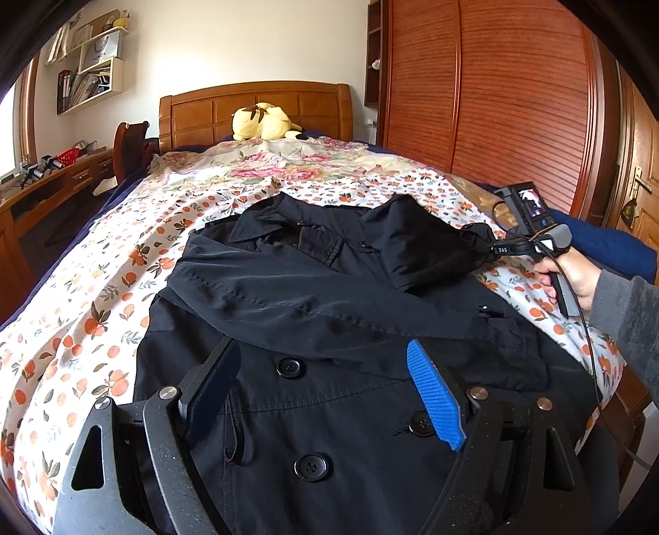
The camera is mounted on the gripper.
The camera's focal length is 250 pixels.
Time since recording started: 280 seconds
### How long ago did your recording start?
Your recording started 280 seconds ago.

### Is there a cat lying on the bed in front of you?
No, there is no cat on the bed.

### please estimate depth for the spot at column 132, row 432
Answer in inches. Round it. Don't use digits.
Two inches.

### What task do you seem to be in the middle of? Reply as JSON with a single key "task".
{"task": "folding a black coat on a bed"}

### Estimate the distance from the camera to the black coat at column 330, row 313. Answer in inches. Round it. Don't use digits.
Eleven inches.

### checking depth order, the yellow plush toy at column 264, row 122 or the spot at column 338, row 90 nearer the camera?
The yellow plush toy at column 264, row 122.

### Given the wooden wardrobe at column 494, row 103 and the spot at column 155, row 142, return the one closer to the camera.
The wooden wardrobe at column 494, row 103.

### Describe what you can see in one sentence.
A dark buttoned coat lies on a bed with a patterned sheet, with black gripper jaws in the foreground, a hand holding a black device at the right, and wooden furniture around the room.

